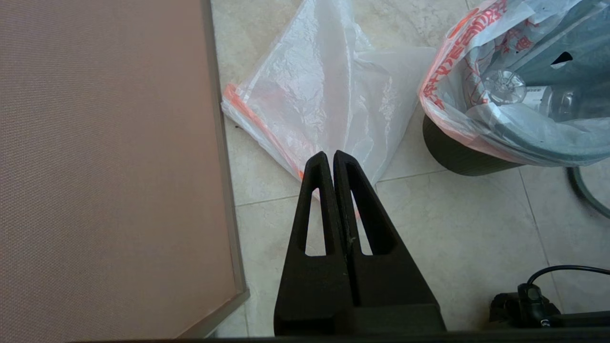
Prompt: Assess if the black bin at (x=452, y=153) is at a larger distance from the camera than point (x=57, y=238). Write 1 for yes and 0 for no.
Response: 1

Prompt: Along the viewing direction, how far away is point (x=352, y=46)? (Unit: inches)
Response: 25.6 inches

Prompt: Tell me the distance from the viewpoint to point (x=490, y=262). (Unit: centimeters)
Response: 61.7 centimeters

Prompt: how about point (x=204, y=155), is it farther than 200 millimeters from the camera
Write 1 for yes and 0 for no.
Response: 1

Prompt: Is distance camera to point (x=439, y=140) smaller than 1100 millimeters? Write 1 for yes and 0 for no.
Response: 1

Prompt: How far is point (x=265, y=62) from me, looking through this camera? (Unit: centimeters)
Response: 65.9 centimeters

